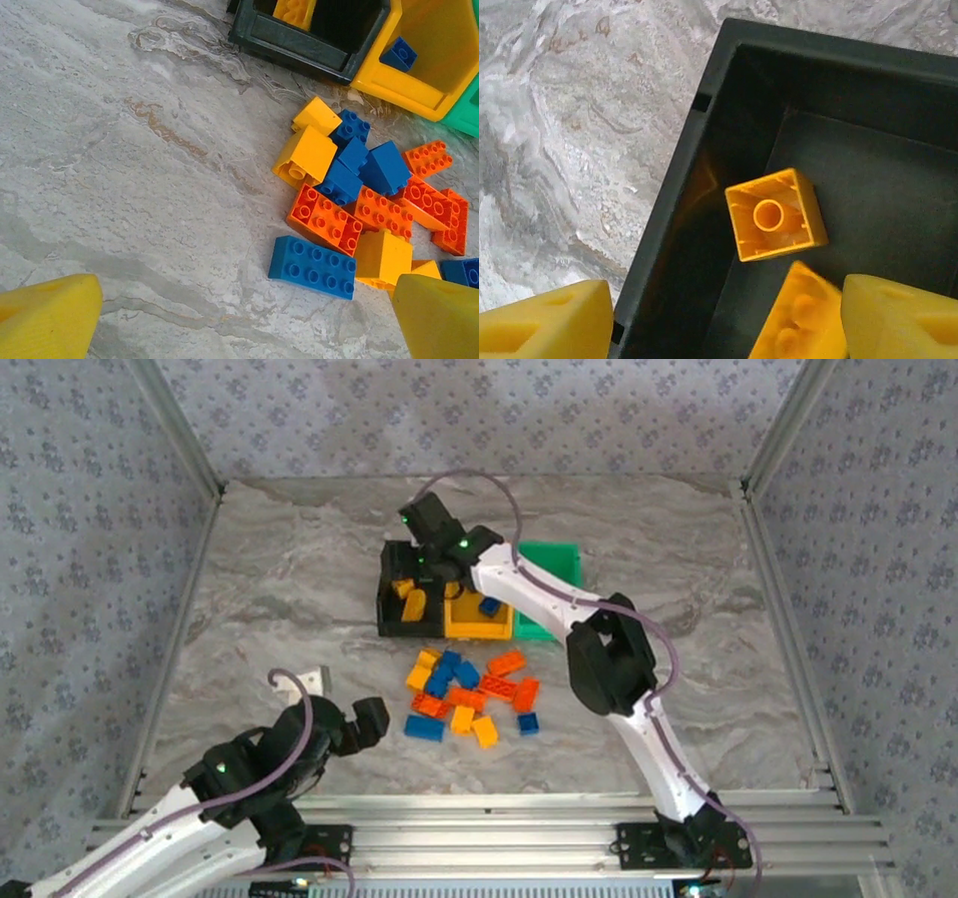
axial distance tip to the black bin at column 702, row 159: 0.063 m
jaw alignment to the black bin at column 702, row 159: left: 0.008 m, then up: 0.005 m
